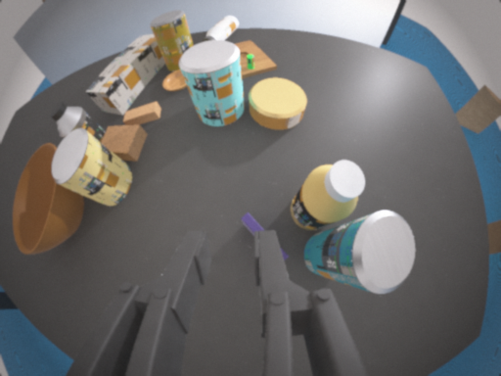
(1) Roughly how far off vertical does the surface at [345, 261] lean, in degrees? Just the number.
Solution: 0
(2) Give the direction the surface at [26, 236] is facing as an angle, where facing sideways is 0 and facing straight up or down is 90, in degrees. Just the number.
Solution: 17
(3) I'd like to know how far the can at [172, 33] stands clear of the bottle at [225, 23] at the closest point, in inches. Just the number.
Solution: 1.0
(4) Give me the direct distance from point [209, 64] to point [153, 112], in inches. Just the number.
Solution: 5.9
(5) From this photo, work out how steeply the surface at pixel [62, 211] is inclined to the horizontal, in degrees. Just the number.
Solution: 74
